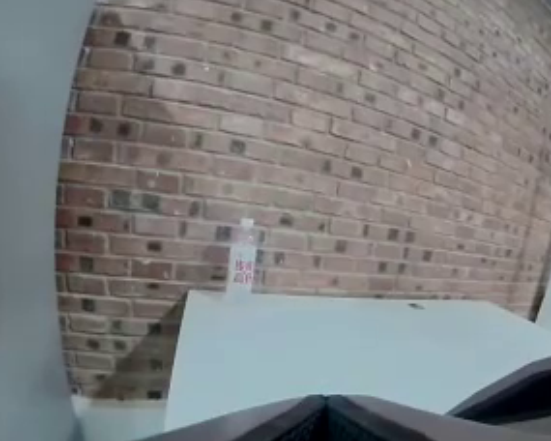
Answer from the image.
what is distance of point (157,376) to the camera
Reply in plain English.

Looking through the camera, point (157,376) is about 78.0 cm away.

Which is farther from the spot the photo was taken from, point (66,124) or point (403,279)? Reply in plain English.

Ranking point (66,124) and point (403,279) by depth, the farther comes out as point (403,279).

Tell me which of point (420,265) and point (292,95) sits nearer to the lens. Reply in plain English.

Depth-wise, of point (420,265) and point (292,95), the nearer is point (292,95).

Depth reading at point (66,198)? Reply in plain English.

Point (66,198) sits 67.5 cm from the camera.

